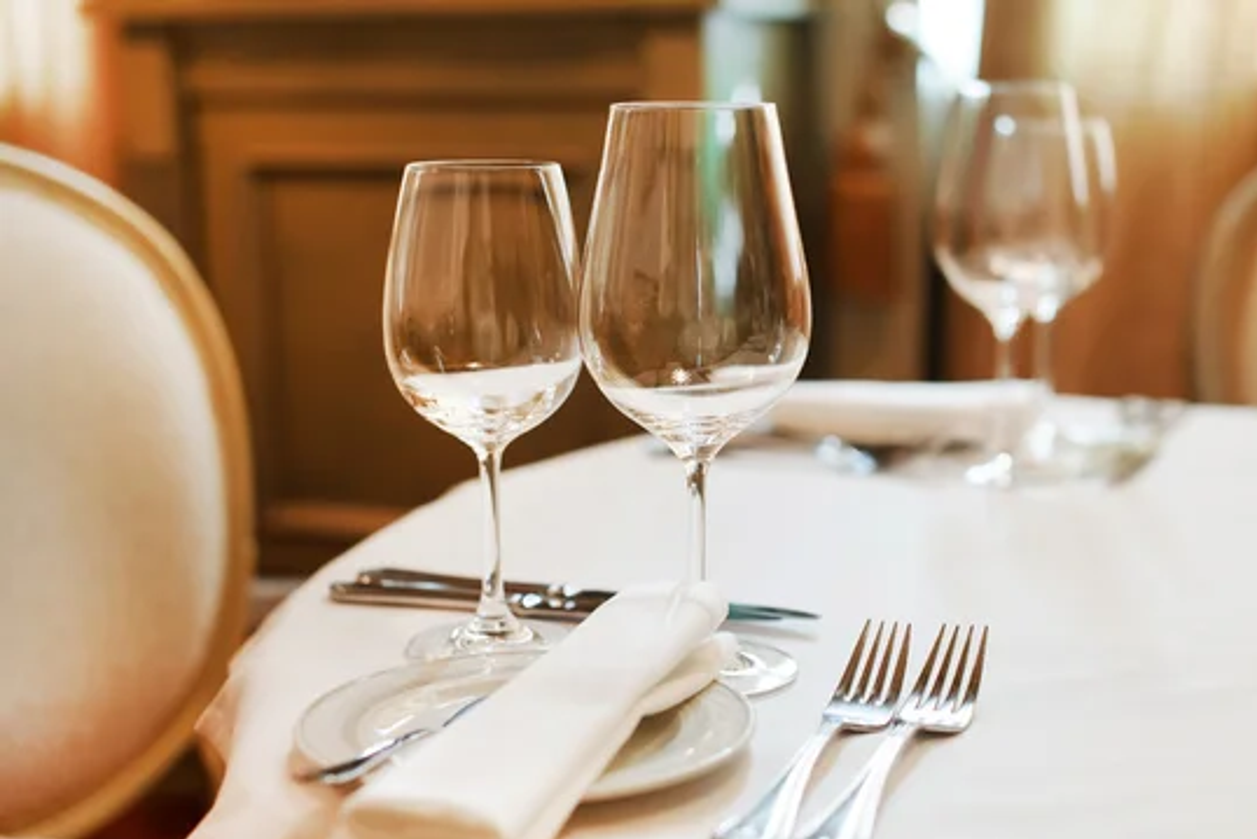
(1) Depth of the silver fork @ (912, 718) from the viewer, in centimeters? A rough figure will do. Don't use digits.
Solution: Ninety-one centimetres.
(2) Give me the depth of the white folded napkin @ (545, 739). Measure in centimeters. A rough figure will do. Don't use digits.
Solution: Eighty-one centimetres.
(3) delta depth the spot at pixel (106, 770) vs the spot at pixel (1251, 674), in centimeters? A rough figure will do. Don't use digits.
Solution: Thirty-three centimetres.
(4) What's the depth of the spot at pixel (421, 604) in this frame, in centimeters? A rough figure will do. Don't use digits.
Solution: One hundred six centimetres.
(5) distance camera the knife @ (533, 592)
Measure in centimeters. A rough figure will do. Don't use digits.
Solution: One hundred six centimetres.
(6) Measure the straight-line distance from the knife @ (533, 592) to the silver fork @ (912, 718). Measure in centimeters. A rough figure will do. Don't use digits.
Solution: Twenty-two centimetres.
